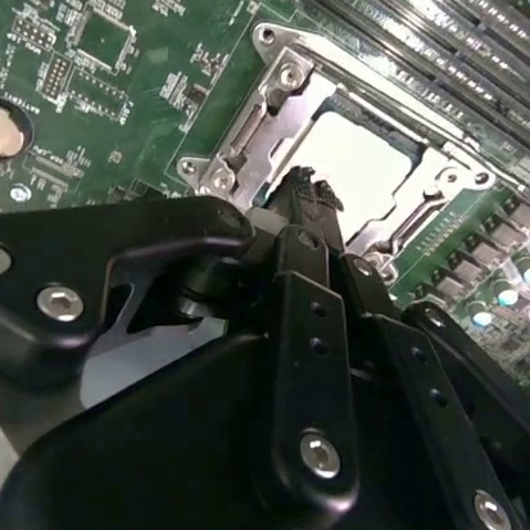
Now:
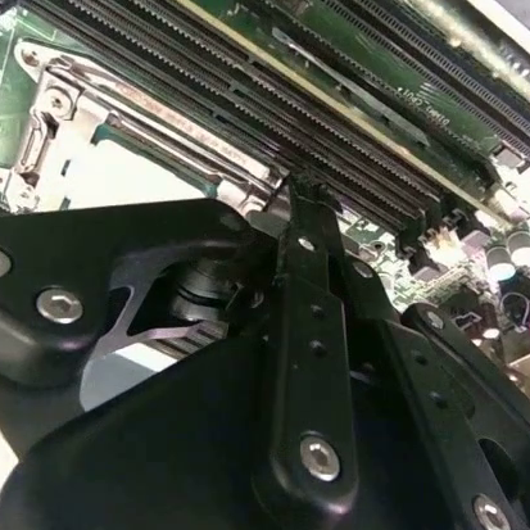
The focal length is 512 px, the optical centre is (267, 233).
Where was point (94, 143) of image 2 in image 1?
[315, 117]
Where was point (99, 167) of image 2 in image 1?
[313, 143]
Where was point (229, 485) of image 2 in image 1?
on the gripper
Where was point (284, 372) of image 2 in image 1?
on the gripper
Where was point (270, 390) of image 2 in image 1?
on the gripper
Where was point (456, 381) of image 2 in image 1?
on the gripper
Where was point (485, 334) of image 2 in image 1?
out of view
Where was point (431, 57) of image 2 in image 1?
out of view
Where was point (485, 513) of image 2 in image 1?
on the gripper
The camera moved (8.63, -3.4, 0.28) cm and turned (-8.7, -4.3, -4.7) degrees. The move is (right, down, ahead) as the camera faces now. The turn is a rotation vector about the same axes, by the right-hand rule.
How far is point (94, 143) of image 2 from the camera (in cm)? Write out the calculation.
In image 1: (315, 117)
Lens distortion: small
Without the rotation = (315, 117) rotated by (8.7, 4.3, 4.7) degrees = (371, 36)
Disparity in x = 371 − 94 = 277 px
Pixels from centre = 371 − 267 = 104 px
Depth = (focal length × move right − pixels from centre × move ahead) / disparity = (512 × 8.63 − 104 × 0.28) / 277 = (4418.56 − 29.12) / 277 = 4389.44 / 277 = 15.8 cm
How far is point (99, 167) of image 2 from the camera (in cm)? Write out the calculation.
In image 1: (313, 143)
Lens distortion: small
Without the rotation = (313, 143) rotated by (8.7, 4.3, 4.7) degrees = (366, 65)
Disparity in x = 366 − 99 = 267 px
Pixels from centre = 366 − 267 = 99 px
Depth = (focal length × move right − pixels from centre × move ahead) / disparity = (512 × 8.63 − 99 × 0.28) / 267 = (4418.56 − 27.72) / 267 = 4390.84 / 267 = 16.4 cm
